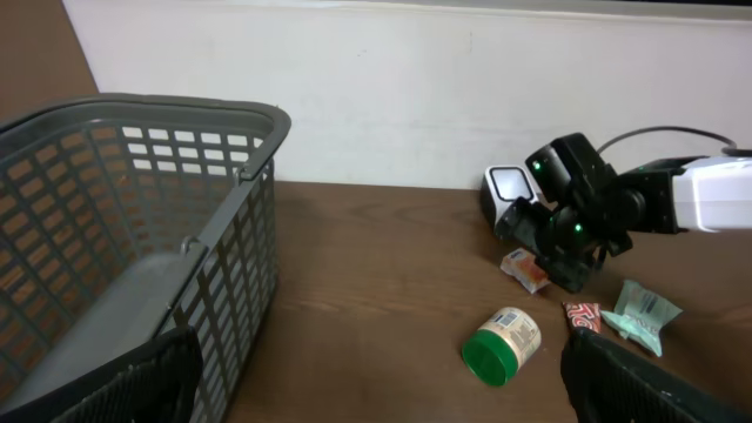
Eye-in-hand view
1. In 3D, how far are the fingertips from the barcode?
43.6 centimetres
